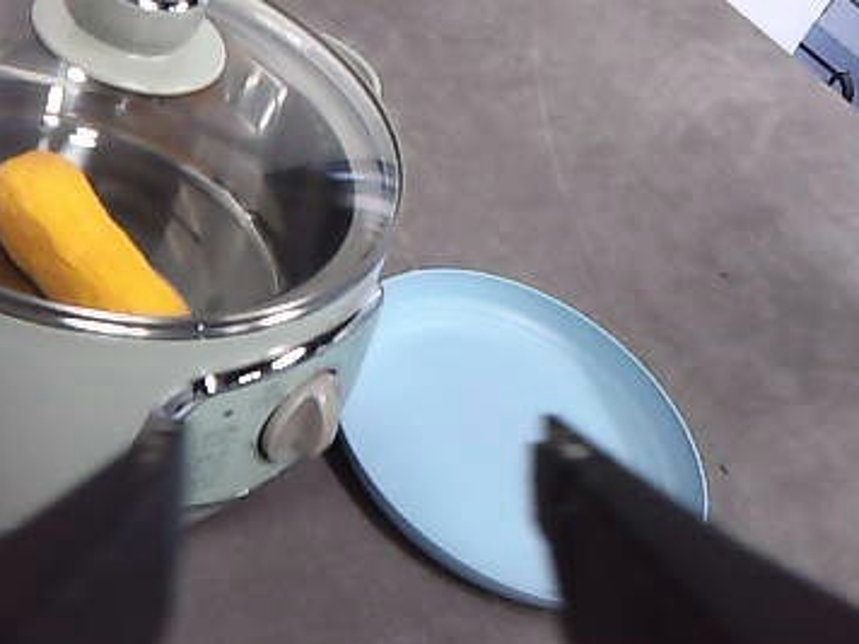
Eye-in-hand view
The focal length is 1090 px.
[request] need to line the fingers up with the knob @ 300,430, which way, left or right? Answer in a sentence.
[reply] To line up with the knob @ 300,430, the gripper must shift left.
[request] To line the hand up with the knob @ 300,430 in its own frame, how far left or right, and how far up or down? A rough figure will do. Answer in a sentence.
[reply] Aligning the claw with the knob @ 300,430 in the gripper frame takes 0.02 meters to the left and 0.14 meters down.
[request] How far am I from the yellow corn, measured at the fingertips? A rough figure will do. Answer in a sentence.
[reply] The Euclidean distance from the gripper fingertips to the yellow corn is 0.32 meters.
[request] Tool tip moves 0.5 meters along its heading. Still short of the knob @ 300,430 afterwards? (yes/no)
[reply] no
